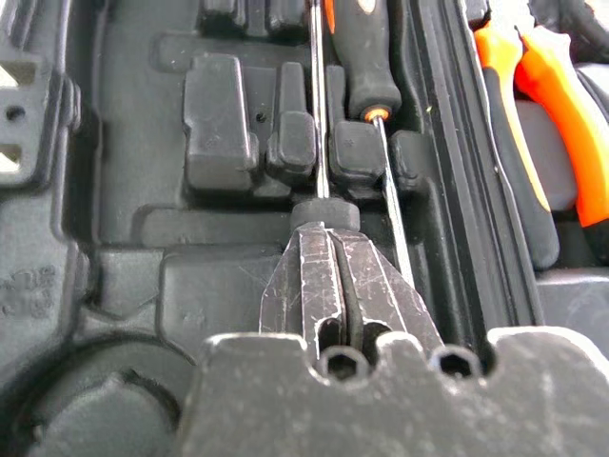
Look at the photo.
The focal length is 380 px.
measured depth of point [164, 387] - 0.098 m.
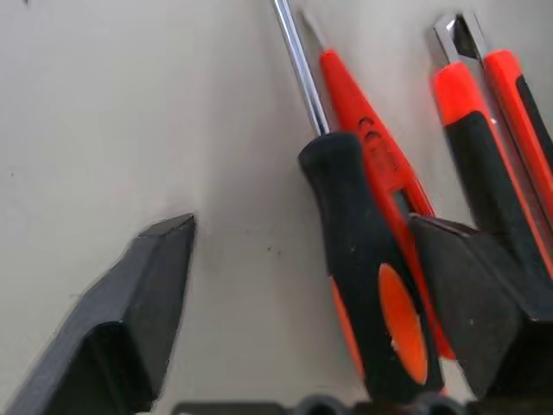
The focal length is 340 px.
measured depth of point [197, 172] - 0.104 m.
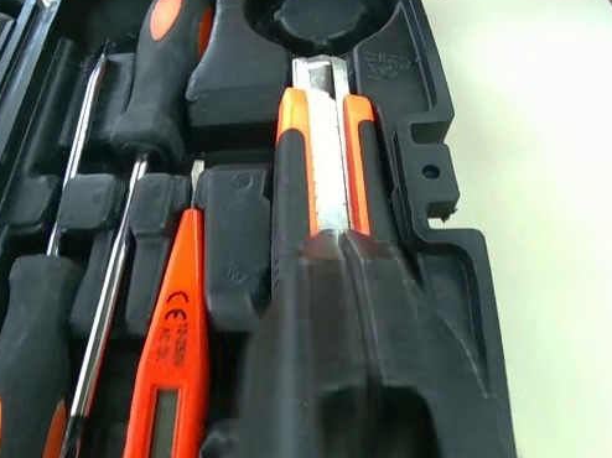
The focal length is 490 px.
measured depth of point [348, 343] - 0.064 m.
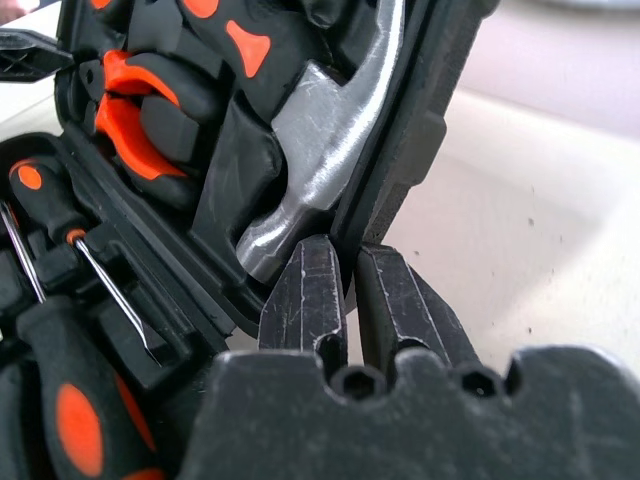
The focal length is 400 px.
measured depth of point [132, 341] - 0.141 m.
